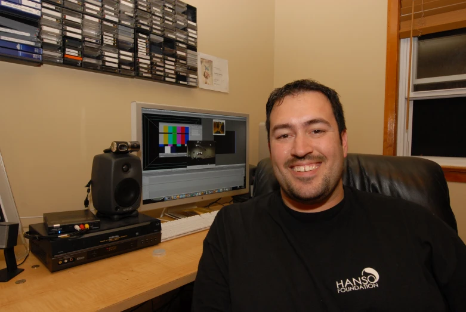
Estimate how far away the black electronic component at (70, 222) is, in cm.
101.8
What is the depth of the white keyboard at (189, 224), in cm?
134.6
